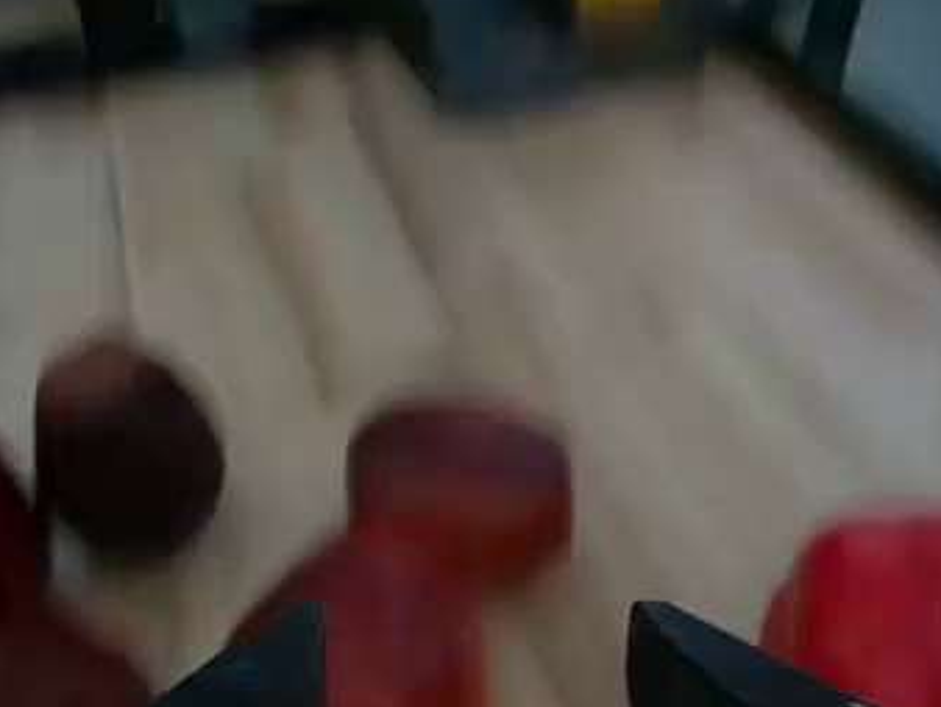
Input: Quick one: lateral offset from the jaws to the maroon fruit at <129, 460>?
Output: 99mm left.
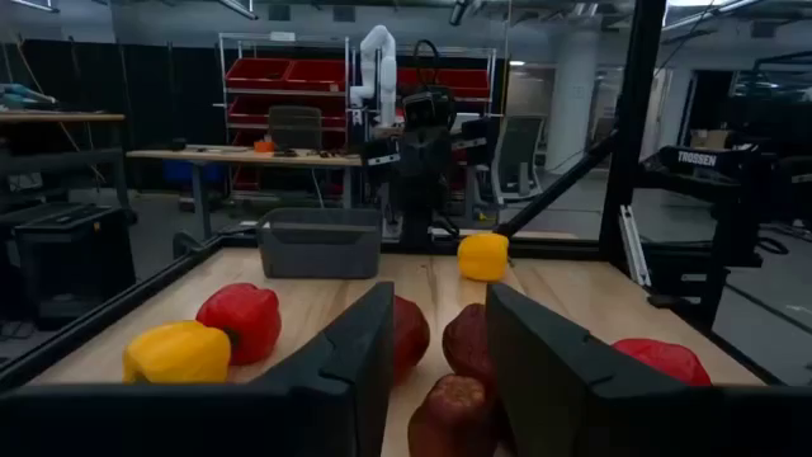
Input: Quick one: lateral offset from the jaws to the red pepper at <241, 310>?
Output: 179mm left.
